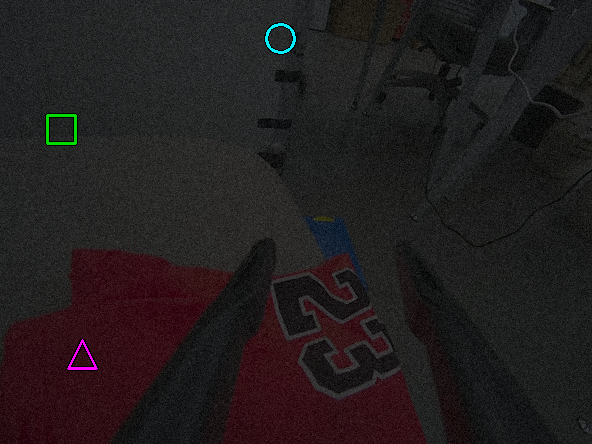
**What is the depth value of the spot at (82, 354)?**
~0.168 m.

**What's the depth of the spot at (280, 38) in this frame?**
~0.512 m.

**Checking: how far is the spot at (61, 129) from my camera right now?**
~0.513 m.

